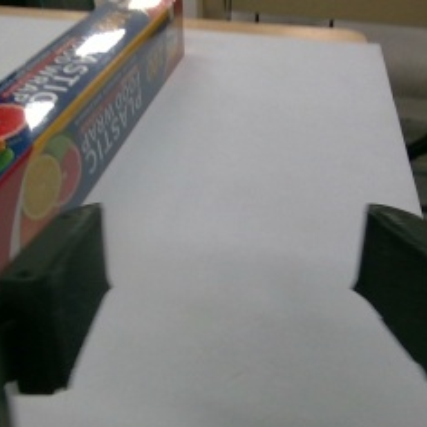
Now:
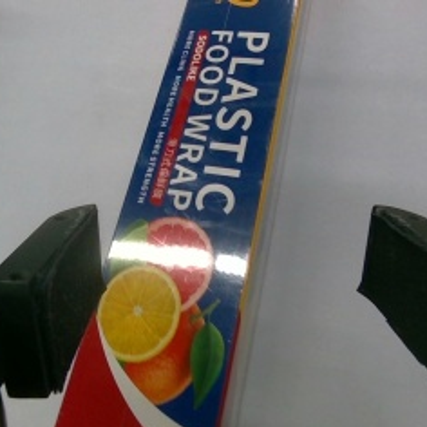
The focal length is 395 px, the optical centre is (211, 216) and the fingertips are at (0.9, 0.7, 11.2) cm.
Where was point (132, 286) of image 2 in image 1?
out of view
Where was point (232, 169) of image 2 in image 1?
[63, 87]
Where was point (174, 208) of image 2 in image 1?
[13, 100]
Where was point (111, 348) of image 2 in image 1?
out of view
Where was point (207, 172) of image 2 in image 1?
[45, 87]
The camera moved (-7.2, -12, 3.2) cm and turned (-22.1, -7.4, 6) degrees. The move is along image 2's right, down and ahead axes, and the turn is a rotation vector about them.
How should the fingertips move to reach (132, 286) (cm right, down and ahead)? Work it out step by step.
In image 1: out of view, so can't triangulate
Estimated depth ≈ 13.5 cm
Right of the camera = (x − centre x) × depth / focal length = (132 − 211) × 13.5 / 395 = -2.7 cm
Down from the camera = (y − centre y) × depth / focal length = (286 − 216) × 13.5 / 395 = 2.4 cm
Offset = (right, down, depth) − fingertips = (-2.7, 2.4, 13.5) − (0.9, 0.7, 11.2) = (-3.6, 1.7, 2.3) cm
If I closed now, would that point be between the fingertips? no
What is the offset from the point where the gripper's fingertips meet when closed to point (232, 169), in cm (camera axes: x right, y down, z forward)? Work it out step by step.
In image 1: (63, 87)
Lens distortion: small
With the camera's turn undone = (63, 87) rotated by (22.1, 7.4, -6) degrees = (70, -87)
Disparity in y = -87 − 169 = -256 px
Pixels from centre = -87 − 216 = -303 px
Depth = (focal length × move down − pixels from centre × move ahead) / disparity = (395 × (-12) − (-303) × 3.2) / (-256) = (-4740 − (-969.6)) / (-256) = -3770.4 / (-256) = 14.7 cm
Right of the camera = (x − centre x) × depth / focal length = (232 − 211) × 14.7 / 395 = 0.8 cm
Down from the camera = (y − centre y) × depth / focal length = (169 − 216) × 14.7 / 395 = -1.7 cm
Offset = (right, down, depth) − fingertips = (0.8, -1.7, 14.7) − (0.9, 0.7, 11.2) = (-0.1, -2.4, 3.5) cm
If I closed now, would that point be between the fingertips? no
